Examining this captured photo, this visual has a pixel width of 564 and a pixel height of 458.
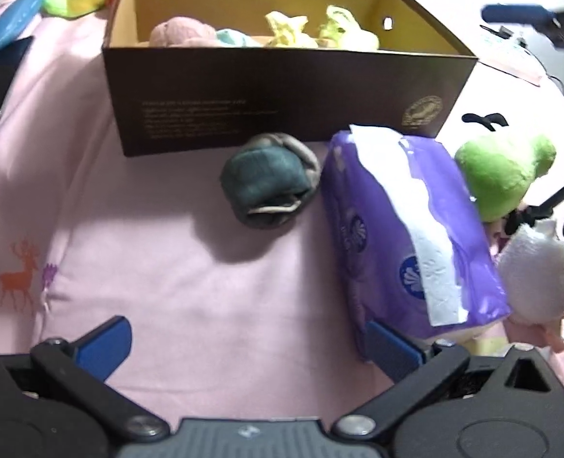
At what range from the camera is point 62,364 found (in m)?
0.071

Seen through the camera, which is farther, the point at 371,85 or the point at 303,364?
the point at 371,85

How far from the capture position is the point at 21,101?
1.036ft

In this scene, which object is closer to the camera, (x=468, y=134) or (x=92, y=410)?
(x=92, y=410)

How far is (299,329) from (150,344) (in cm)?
9.9

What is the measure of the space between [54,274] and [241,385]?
6.23 inches

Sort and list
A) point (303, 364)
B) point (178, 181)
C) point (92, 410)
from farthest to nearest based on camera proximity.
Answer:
point (178, 181)
point (303, 364)
point (92, 410)

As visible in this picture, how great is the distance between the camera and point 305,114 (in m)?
0.286

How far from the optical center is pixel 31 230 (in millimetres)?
287

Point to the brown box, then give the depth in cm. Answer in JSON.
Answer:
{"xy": [289, 99], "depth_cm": 26.6}

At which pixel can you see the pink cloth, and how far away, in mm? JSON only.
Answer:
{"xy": [192, 288], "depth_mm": 239}

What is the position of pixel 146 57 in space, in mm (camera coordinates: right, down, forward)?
(-87, -113, 206)

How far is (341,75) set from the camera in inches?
9.97

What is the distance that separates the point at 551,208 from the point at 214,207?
1.125 feet

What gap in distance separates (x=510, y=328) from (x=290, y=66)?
27.2 cm

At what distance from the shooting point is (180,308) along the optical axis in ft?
0.755

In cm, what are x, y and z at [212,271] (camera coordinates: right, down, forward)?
(-4.8, 3.0, 24.8)

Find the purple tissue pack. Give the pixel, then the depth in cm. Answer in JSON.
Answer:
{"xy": [410, 230], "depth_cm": 19.1}

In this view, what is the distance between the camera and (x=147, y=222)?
26.0 cm

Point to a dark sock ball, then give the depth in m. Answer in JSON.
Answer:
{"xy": [267, 187], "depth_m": 0.239}

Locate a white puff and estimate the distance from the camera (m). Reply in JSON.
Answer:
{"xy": [541, 276], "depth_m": 0.225}

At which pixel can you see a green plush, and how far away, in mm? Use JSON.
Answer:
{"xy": [502, 170], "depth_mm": 265}

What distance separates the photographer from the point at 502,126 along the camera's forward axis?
0.335m
